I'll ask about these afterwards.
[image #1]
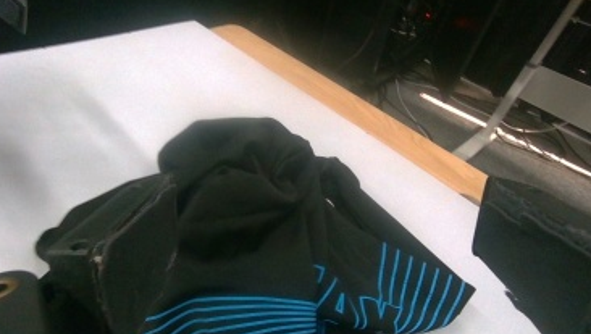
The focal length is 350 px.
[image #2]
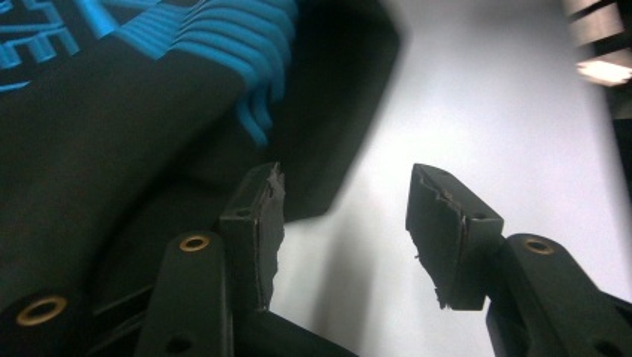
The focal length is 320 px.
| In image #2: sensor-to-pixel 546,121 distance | 161 millimeters |
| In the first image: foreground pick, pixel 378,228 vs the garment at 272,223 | the garment at 272,223 |
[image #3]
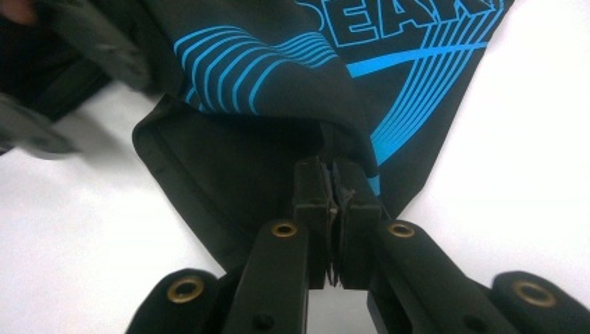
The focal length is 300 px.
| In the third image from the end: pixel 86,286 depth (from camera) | 59 millimeters |
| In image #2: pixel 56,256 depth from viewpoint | 104 millimeters |
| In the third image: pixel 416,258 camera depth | 62 millimeters |
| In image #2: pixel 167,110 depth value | 114 millimeters |
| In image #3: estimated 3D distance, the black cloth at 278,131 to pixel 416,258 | 100 millimeters |
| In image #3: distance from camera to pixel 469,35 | 194 millimeters |
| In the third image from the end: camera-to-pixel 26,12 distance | 219 millimeters |
